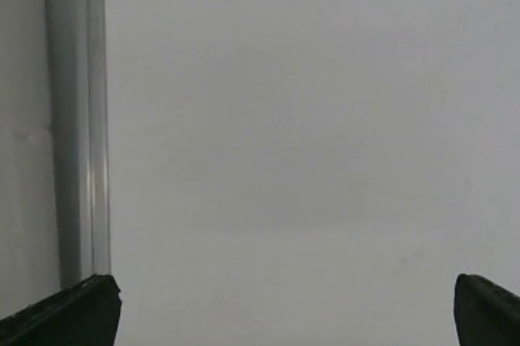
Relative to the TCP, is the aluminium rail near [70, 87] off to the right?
Nope.
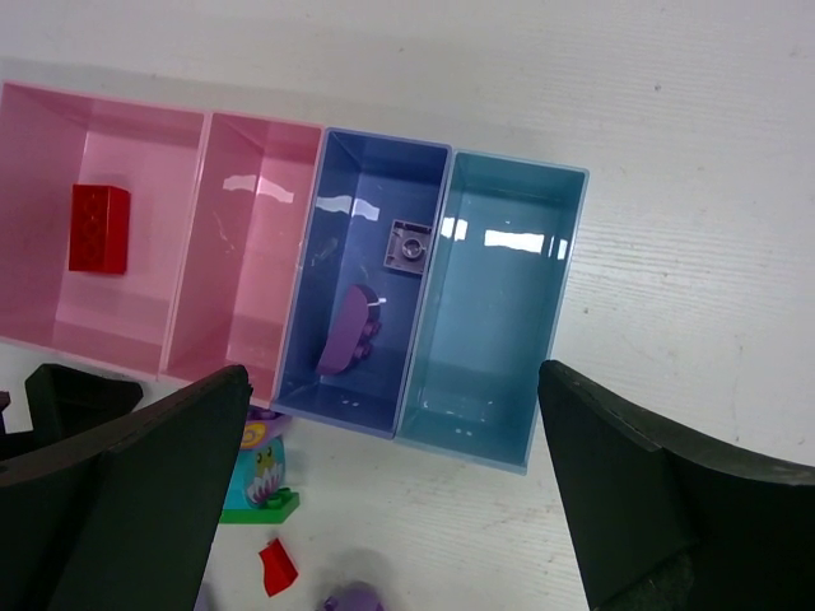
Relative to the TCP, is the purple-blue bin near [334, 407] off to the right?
Nope.
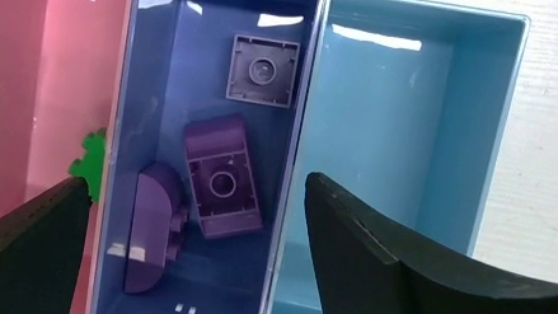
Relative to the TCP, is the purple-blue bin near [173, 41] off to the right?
Nope.
